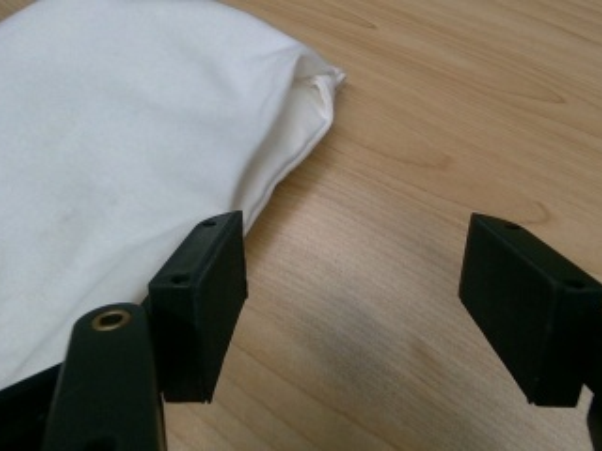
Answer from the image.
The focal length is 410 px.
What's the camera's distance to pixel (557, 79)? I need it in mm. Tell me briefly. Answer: Measured from the camera, pixel (557, 79) is 185 mm away.
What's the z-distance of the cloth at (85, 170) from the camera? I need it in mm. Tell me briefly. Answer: The z-distance from the camera to the cloth at (85, 170) is 137 mm.
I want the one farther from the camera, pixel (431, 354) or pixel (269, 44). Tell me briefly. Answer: As for pixel (431, 354) and pixel (269, 44), the farther away is pixel (269, 44).
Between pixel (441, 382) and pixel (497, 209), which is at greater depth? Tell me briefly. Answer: Seen from the camera, of pixel (441, 382) and pixel (497, 209) the further one is pixel (497, 209).
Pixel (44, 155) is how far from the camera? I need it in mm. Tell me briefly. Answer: Pixel (44, 155) lies at roughly 137 mm from the camera.
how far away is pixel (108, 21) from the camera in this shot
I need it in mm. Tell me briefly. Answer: From the viewpoint of this photo, pixel (108, 21) is 161 mm away.
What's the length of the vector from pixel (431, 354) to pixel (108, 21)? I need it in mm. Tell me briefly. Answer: The vector from pixel (431, 354) to pixel (108, 21) has a length of 171 mm.
